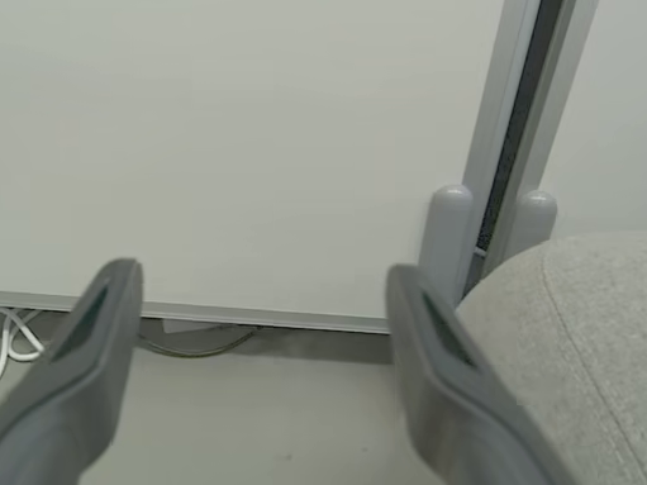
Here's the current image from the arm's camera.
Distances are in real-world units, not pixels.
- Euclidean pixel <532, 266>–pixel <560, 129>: 312 millimeters
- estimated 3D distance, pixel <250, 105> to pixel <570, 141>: 298 millimeters
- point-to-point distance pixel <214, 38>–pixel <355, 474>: 423 millimeters
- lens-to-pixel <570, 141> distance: 593 millimeters
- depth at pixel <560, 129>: 587 millimeters
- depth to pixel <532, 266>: 319 millimeters
